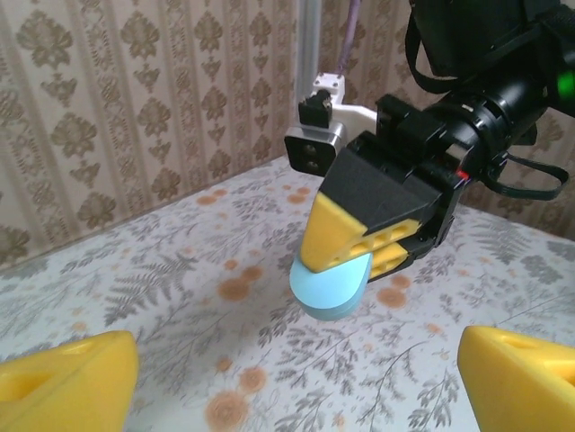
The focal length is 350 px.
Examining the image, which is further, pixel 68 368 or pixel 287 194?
pixel 287 194

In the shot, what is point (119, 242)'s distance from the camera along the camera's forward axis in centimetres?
57.8

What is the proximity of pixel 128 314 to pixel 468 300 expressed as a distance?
1.507ft

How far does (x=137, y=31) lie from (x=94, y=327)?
0.464 meters

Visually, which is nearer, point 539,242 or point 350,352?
point 350,352

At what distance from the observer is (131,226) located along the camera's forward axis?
618 mm

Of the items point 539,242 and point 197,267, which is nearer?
point 197,267

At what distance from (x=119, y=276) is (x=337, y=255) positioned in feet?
1.414

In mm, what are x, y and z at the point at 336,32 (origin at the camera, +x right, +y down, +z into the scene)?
(108, -433, 821)

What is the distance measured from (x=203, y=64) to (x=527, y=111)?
0.610 metres

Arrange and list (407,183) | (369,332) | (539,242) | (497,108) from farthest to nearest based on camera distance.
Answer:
(539,242), (369,332), (497,108), (407,183)

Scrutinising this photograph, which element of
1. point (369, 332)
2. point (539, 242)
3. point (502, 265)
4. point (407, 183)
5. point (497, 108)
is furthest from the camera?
point (539, 242)

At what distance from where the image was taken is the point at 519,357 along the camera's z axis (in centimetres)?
7.5

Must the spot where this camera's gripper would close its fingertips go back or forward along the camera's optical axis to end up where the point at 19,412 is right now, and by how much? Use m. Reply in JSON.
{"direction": "back", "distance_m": 0.032}

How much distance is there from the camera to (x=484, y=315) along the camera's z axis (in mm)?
462

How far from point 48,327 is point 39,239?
0.200m

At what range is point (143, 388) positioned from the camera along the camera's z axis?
362 millimetres

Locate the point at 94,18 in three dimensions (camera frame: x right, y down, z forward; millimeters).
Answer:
(-294, -297, 520)

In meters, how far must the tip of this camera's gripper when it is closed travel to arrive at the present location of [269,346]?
0.341

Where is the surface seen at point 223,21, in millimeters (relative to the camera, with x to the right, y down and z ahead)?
(-133, -386, 687)

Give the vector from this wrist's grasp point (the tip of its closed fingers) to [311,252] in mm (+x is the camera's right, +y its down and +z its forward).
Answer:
(9, -15, 95)

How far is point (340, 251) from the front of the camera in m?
0.180

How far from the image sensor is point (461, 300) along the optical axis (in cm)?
48.5

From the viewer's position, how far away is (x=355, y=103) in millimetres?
861

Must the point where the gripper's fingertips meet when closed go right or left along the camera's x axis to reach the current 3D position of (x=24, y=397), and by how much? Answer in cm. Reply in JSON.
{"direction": "left", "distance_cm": 5.5}

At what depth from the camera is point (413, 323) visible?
44.8cm

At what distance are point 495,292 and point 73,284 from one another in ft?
1.975
